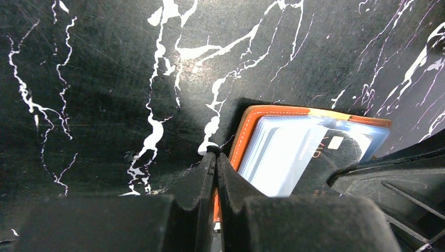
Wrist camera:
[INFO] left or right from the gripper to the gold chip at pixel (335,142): right
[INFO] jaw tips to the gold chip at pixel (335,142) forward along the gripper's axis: 2.1 centimetres
